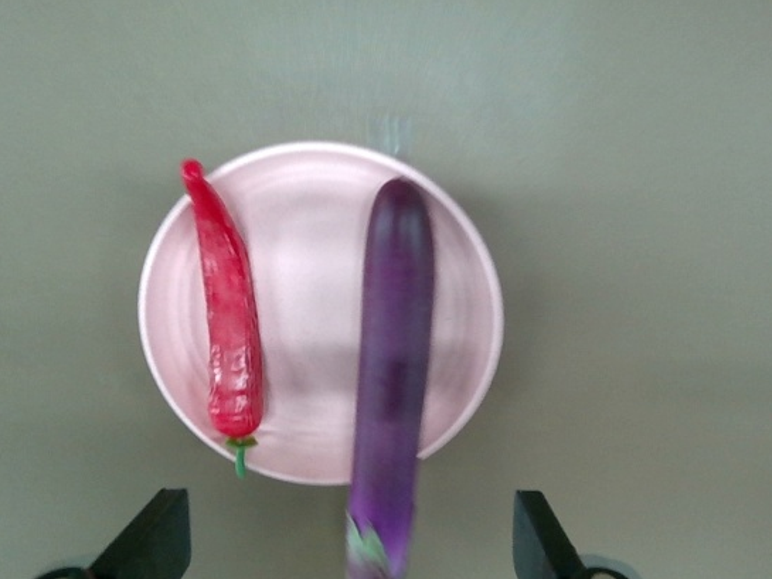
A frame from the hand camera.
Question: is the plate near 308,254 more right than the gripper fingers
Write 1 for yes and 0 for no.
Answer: 0

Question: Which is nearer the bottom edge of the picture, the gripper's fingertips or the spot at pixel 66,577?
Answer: The spot at pixel 66,577 is nearer the bottom of the picture than the gripper's fingertips.

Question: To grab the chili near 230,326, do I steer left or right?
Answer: I'm going with left.

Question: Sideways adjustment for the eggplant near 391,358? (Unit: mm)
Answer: For the eggplant near 391,358: 12 mm right.

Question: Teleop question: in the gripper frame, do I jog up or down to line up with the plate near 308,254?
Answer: It's up in the gripper's frame.

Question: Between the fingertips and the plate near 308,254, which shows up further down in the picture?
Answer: In the picture, the fingertips appear further down.

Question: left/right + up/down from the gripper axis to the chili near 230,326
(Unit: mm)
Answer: Move 80 mm left and 31 mm up.

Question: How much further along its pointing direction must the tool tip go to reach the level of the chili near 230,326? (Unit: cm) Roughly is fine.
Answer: 15 cm along the approach axis.

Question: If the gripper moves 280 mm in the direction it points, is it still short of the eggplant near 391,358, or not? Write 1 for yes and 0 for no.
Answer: 0

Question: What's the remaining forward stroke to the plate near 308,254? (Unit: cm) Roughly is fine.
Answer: 17 cm more.

